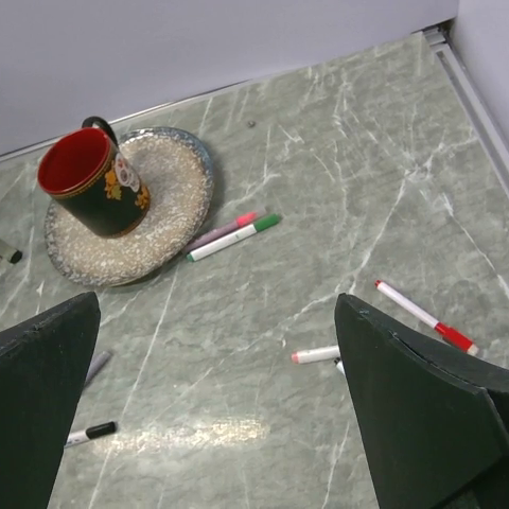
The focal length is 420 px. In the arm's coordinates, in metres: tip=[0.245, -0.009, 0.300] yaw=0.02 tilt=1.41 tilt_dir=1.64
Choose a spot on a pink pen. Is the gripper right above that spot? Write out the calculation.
Pink pen: at (241, 222)
Spot straight below the gripper: (332, 421)
Offset right in the image ≈ -0.084 m
Offset up in the image ≈ 0.239 m
Image right, in the arm's axes = (cos(yaw), sin(yaw)) = (cos(0.02), sin(0.02)) = (1.000, 0.020)
Image up, in the arm's axes = (-sin(yaw), cos(yaw)) = (-0.020, 1.000)
Move = offset right · image right + offset up · image up = -0.084 · (1.000, 0.020) + 0.239 · (-0.020, 1.000) = (-0.089, 0.237) m
Target = tip + move = (0.245, -0.009) + (-0.089, 0.237) = (0.156, 0.228) m
Distance to move = √((-0.089)² + 0.237²) = 0.253 m
Lined up (within 0.02 m)? 0.253 ≥ 0.02, so no
